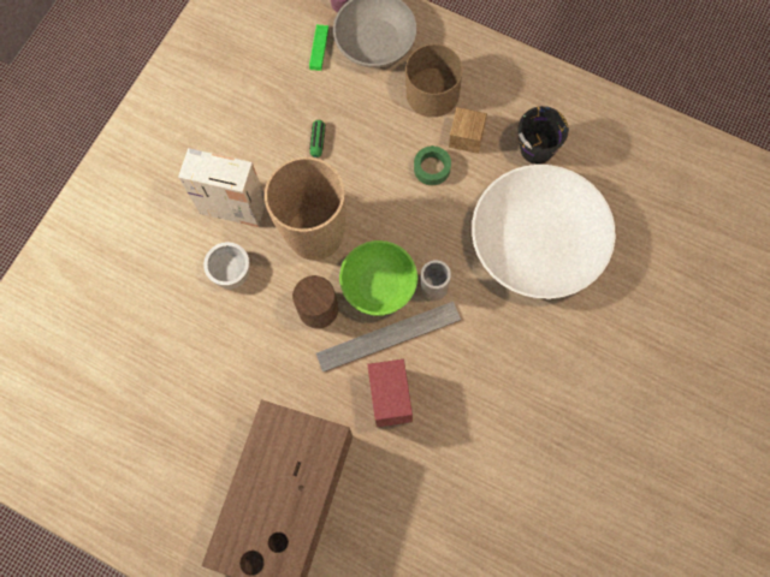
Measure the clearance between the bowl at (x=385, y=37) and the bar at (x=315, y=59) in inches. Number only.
0.7

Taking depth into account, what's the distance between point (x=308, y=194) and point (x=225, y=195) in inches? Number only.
4.3

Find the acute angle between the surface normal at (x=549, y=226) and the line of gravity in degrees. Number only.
0

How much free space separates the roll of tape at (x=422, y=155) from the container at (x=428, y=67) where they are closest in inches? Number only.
2.0

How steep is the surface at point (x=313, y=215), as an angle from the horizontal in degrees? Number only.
1

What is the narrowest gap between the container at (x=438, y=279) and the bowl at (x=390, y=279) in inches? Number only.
0.2

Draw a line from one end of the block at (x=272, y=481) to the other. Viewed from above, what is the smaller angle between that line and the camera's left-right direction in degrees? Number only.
72

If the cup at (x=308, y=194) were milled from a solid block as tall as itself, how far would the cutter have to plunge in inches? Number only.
5.1

